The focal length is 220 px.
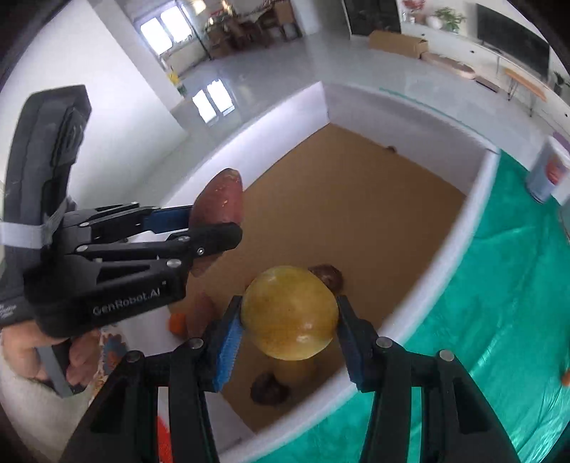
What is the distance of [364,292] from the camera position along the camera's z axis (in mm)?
238

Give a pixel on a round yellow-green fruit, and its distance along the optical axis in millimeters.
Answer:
(289, 317), 91 millimeters

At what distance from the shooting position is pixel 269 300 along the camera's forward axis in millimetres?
95

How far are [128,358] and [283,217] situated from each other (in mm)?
272

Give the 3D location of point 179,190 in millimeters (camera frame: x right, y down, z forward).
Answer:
(-148, -73, 265)

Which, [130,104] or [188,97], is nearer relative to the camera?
[130,104]

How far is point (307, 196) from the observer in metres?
0.317

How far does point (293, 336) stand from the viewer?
9.1 cm

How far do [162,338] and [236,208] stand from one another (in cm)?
23.2

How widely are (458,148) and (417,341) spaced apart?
9.22 inches

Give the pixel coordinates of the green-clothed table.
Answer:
[516, 320]

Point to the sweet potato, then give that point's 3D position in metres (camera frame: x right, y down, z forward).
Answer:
(219, 199), at (-0.050, -0.033, 0.151)

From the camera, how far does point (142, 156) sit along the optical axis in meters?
1.492

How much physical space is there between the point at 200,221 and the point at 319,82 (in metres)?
0.314

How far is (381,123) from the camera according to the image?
0.887 ft

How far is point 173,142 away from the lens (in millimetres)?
1618

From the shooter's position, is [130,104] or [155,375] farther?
[130,104]

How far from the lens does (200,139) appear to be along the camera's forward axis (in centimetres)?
155.9

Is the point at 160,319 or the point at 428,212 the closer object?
the point at 428,212

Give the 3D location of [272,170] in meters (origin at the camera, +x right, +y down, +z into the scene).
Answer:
(-0.027, -0.128, 0.360)
